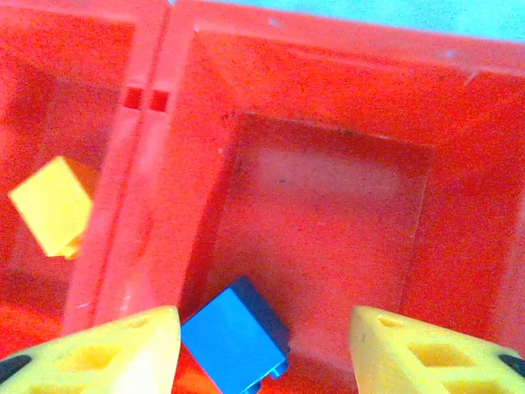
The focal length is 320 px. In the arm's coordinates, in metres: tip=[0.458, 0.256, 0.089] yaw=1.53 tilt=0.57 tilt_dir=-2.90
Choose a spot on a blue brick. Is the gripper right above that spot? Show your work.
Blue brick: pixel (234, 340)
Going straight down, the gripper lands at: (289, 283)
Gap right in the image: about -0.020 m
Gap up in the image: about -0.019 m
Image right, in the arm's axes = (cos(yaw), sin(yaw)) = (cos(1.53), sin(1.53)) = (0.041, 0.999)
Image up, in the arm's axes = (-sin(yaw), cos(yaw)) = (-0.999, 0.041)
Move = gap right * image right + gap up * image up = -0.020 * (0.041, 0.999) + (-0.019) * (-0.999, 0.041) = (0.018, -0.021) m
New position = tip + move = (0.458, 0.256) + (0.018, -0.021) = (0.476, 0.235) m
Length of the move = sqrt(0.018^2 + (-0.021)^2) = 0.028 m
Lined up (within 0.02 m)? 0.028 >= 0.02, so no
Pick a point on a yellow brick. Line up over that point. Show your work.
Yellow brick: pixel (52, 206)
Going straight down, the gripper lands at: (289, 283)
Gap right in the image: about -0.110 m
Gap up in the image: about 0.040 m
Image right, in the arm's axes = (cos(yaw), sin(yaw)) = (cos(1.53), sin(1.53)) = (0.041, 0.999)
Image up, in the arm's axes = (-sin(yaw), cos(yaw)) = (-0.999, 0.041)
Move = gap right * image right + gap up * image up = -0.110 * (0.041, 0.999) + 0.040 * (-0.999, 0.041) = (-0.044, -0.108) m
New position = tip + move = (0.458, 0.256) + (-0.044, -0.108) = (0.414, 0.148) m
Length of the move = sqrt((-0.044)^2 + (-0.108)^2) = 0.117 m
Lined up already (within 0.02 m)? 0.117 >= 0.02, so no
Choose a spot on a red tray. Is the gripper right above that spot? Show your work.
Red tray: pixel (165, 164)
Going straight down, the gripper lands at: (289, 283)
Gap right in the image: about -0.031 m
Gap up in the image: about 0.048 m
Image right, in the arm's axes = (cos(yaw), sin(yaw)) = (cos(1.53), sin(1.53)) = (0.041, 0.999)
Image up, in the arm's axes = (-sin(yaw), cos(yaw)) = (-0.999, 0.041)
Move = gap right * image right + gap up * image up = -0.031 * (0.041, 0.999) + 0.048 * (-0.999, 0.041) = (-0.049, -0.029) m
New position = tip + move = (0.458, 0.256) + (-0.049, -0.029) = (0.409, 0.227) m
Length of the move = sqrt((-0.049)^2 + (-0.029)^2) = 0.057 m
Lined up (within 0.02 m)? 0.057 >= 0.02, so no
